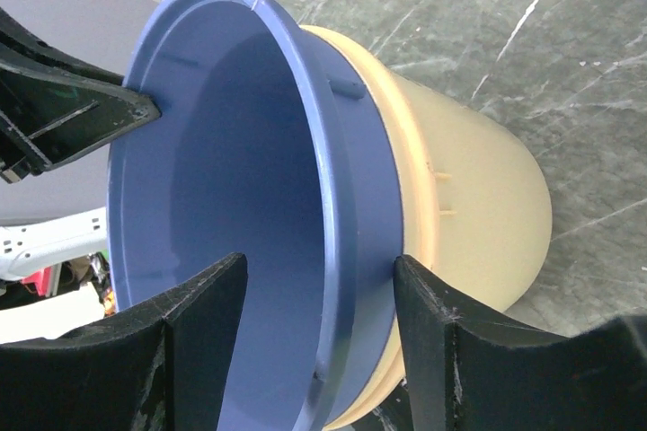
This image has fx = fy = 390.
Question: fingertips to the bucket at (307, 165), forward component along the gripper's pointing direction only?
A) 699 millimeters B) 147 millimeters C) 416 millimeters D) 247 millimeters
Answer: B

Question: Follow the gripper's pointing line: does it get within 39 millimeters of the bucket at (307, 165)?
A) No B) Yes
Answer: A

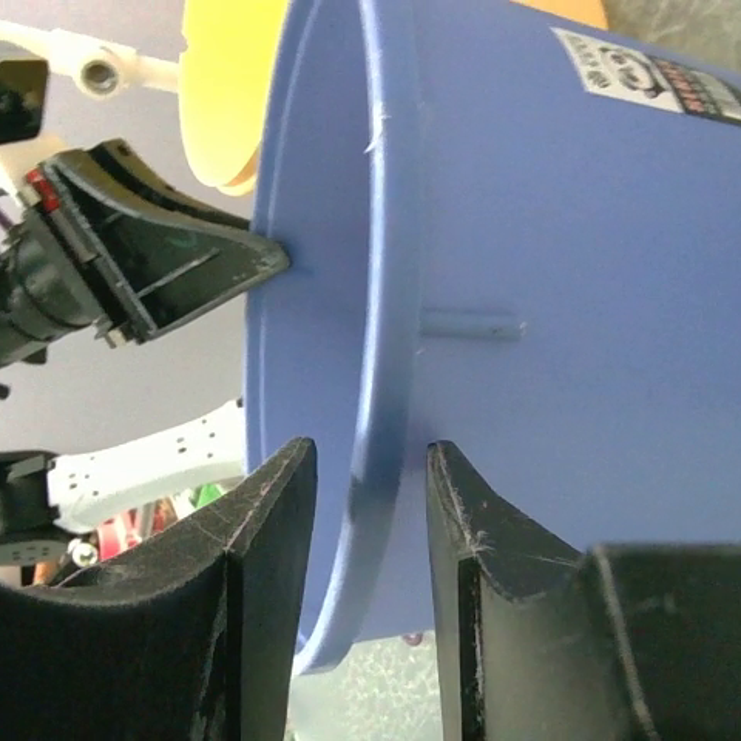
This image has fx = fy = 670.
Question: fingertips to the sticker at (629, 76), forward component along the gripper's pointing direction only?
A) 22 millimeters B) 47 millimeters C) 216 millimeters D) 101 millimeters
Answer: D

Question: Follow the gripper's pointing line: does it get within 30 millimeters of the blue bucket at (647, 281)?
A) No B) Yes
Answer: A

